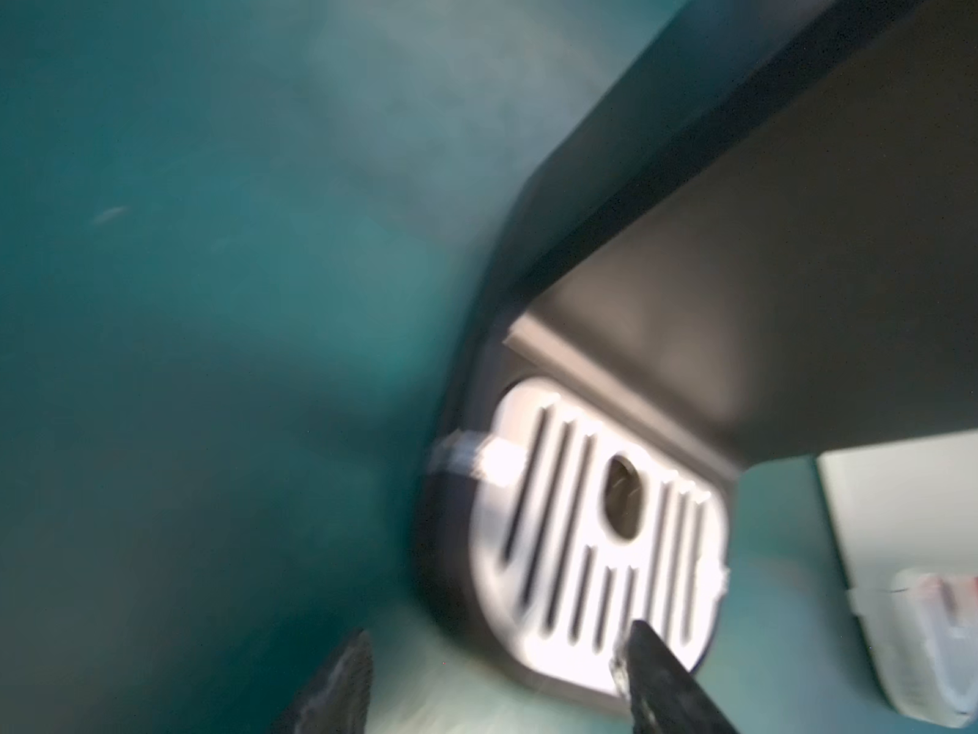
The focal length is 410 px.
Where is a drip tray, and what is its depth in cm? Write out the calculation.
Pixel: (596, 526)
Edge pixels: (517, 662), (652, 447)
Size in pixels = √((652 − 517)² + (662 − 447)²) = 254 px
Real size ≈ 7.8 cm
Distance = focal length × real size ÷ size in pixels = 410 × 7.8 ÷ 254 = 12.6 cm
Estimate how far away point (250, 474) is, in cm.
10.0
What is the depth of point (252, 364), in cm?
10.5
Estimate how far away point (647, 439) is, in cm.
14.6
